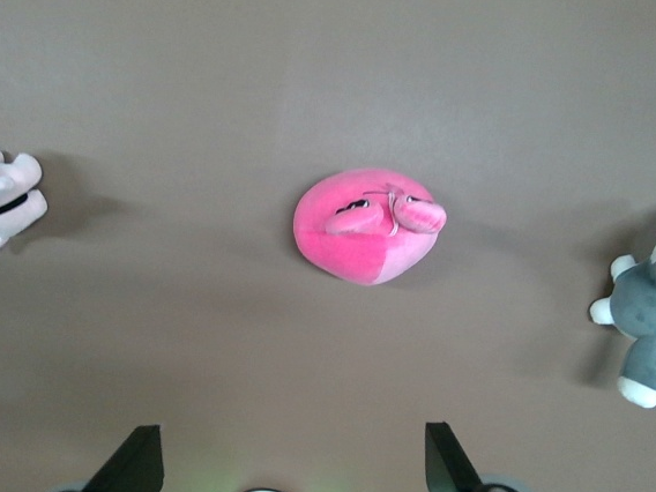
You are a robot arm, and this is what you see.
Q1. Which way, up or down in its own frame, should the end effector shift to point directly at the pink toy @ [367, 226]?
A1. up

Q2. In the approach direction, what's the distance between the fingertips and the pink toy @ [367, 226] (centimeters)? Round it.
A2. 35

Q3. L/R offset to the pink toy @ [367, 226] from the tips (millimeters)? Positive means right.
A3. 64

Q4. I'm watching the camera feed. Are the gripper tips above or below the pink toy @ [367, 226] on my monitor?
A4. below

